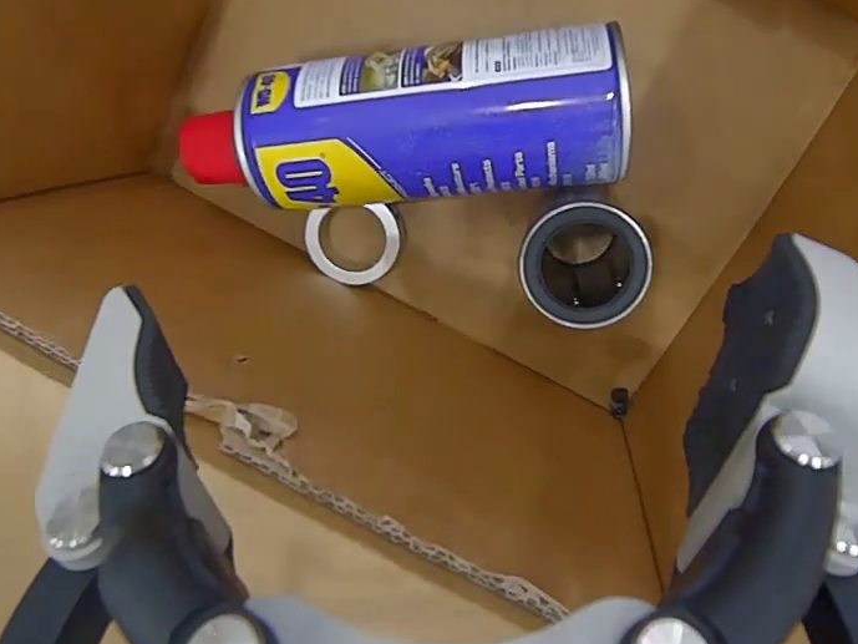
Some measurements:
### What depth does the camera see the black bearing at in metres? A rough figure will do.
0.26 m

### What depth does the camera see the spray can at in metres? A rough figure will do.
0.23 m

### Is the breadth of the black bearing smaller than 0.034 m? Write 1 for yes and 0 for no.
0

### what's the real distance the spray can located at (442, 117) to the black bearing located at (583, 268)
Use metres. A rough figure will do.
0.09 m

